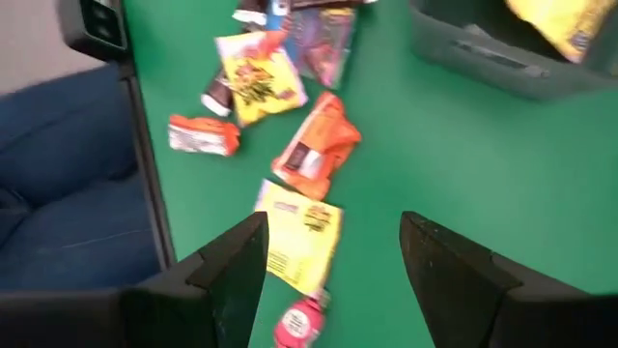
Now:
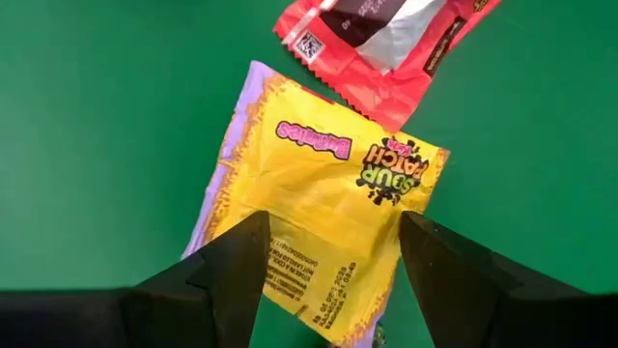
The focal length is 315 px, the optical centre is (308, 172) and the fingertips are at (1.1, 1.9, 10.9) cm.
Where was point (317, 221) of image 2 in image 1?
[288, 240]
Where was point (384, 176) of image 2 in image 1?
[314, 221]
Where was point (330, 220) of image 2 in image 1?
[293, 240]
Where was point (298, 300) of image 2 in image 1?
[283, 273]
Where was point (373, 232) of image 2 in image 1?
[312, 245]
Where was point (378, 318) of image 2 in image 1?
[321, 284]
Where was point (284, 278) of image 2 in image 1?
[275, 264]
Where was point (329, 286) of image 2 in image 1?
[295, 268]
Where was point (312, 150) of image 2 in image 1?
[286, 211]
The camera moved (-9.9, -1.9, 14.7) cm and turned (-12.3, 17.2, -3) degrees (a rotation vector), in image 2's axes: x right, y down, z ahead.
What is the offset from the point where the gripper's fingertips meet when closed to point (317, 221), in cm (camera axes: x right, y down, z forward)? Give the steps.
In image 1: (288, 240)
Lens distortion: small
With the camera's turn undone = (288, 240) rotated by (12.3, -17.2, 3) degrees = (187, 169)
Shift in x = 187 - 317 = -130 px
Pixels from centre = 187 - 308 = -121 px
Depth = (focal length · move right - pixels from centre · move ahead) / shift = (315 · (-9.9) - (-121) · 14.7) / (-130) = (-3118.5 - (-1778.7)) / (-130) = -1339.8 / (-130) = 10.3 cm
Right of the camera = (x - centre x) · depth / focal length = (317 - 308) · 10.3 / 315 = 0.3 cm
Down from the camera = (y - centre y) · depth / focal length = (221 - 172) · 10.3 / 315 = 1.6 cm
From the fingertips = (right, down, depth) - fingertips = (0.3, 1.6, 10.3) - (1.1, 1.9, 10.9) = (-0.8, -0.3, -0.6) cm
If I closed now, would that point be between the fingertips? yes
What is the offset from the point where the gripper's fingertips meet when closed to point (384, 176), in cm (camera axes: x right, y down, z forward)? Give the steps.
In image 1: (314, 221)
Lens distortion: small
With the camera's turn undone = (314, 221) rotated by (12.3, -17.2, 3) degrees = (216, 151)
Shift in x = 216 - 384 = -168 px
Pixels from centre = 216 - 308 = -92 px
Depth = (focal length · move right - pixels from centre · move ahead) / shift = (315 · (-9.9) - (-92) · 14.7) / (-168) = (-3118.5 - (-1352.4)) / (-168) = -1766.1 / (-168) = 10.5 cm
Right of the camera = (x - centre x) · depth / focal length = (384 - 308) · 10.5 / 315 = 2.5 cm
Down from the camera = (y - centre y) · depth / focal length = (176 - 172) · 10.5 / 315 = 0.1 cm
From the fingertips = (right, down, depth) - fingertips = (2.5, 0.1, 10.5) - (1.1, 1.9, 10.9) = (1.4, -1.8, -0.4) cm
If I closed now, would that point be between the fingertips? maybe
